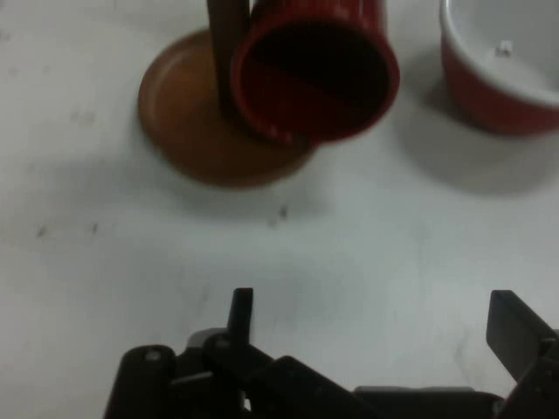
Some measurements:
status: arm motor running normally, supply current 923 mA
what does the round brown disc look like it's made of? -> wood, by the look of it
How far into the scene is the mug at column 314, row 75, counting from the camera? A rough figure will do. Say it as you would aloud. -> Thirty-nine centimetres.
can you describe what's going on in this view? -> a white, slightly marked surface is seen from above, with black gripper parts along the bottom edge. near the top, a red cylindrical container lies tipped with its open end facing the camera, next to a dark upright piece and a round brown base. a red bowl or cup with a pale inside is partly cut off at the upper right.
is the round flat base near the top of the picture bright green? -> no, it's brown
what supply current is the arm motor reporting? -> the arm motor's supply current is 923 mA.
